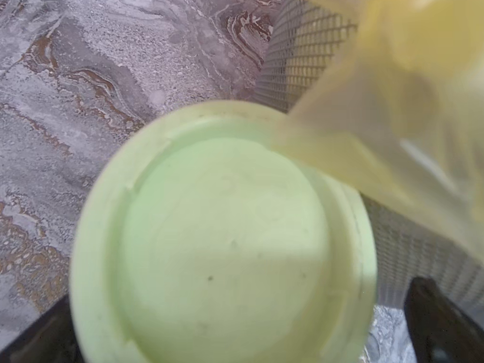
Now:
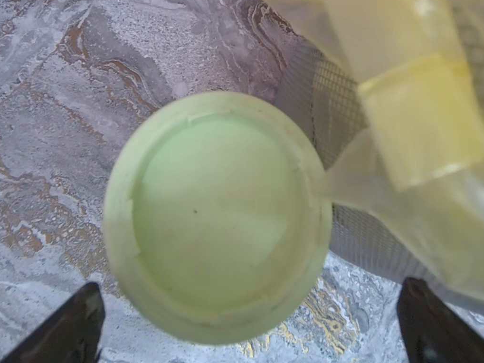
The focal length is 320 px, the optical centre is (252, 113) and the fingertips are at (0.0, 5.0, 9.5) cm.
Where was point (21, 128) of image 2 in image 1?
out of view
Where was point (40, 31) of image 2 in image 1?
[4, 41]
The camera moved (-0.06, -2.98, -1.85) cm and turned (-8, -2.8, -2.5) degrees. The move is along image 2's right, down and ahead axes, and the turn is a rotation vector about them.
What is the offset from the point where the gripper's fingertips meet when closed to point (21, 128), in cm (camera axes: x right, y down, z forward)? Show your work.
Same point in image 1: out of view, so can't triangulate
Depth by eye ≈ 23.2 cm
Right of the camera = (x - centre x) * depth / focal length = (21 - 252) * 23.2 / 320 = -16.7 cm
Down from the camera = (y - centre y) * depth / focal length = (128 - 113) * 23.2 / 320 = 1.1 cm
Offset = (right, down, depth) - fingertips = (-16.7, 1.1, 23.2) - (0.0, 5.0, 9.5) = (-16.7, -3.9, 13.7) cm
Is that point where the fingertips would close? no
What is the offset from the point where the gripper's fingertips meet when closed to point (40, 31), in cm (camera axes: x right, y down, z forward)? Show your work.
Same point in image 1: (4, 41)
Lens distortion: small
With the camera's turn undone = (4, 41) rotated by (8, 2.8, 2.5) degrees = (22, -15)
Shift in y = -15 - 31 = -46 px
Pixels from centre = -15 - 113 = -128 px
Depth = (focal length * move down - pixels from centre * move ahead) / shift = (320 * (-2.98) - (-128) * (-1.85)) / (-46) = (-953.6 - 236.8) / (-46) = -1190.4 / (-46) = 25.9 cm
Right of the camera ≈ -17.2 cm
Down from the camera ≈ -6.2 cm
Offset = (right, down, depth) - fingertips = (-17.2, -6.2, 25.9) - (0.0, 5.0, 9.5) = (-17.2, -11.2, 16.4) cm
Is that point where the fingertips would close? no
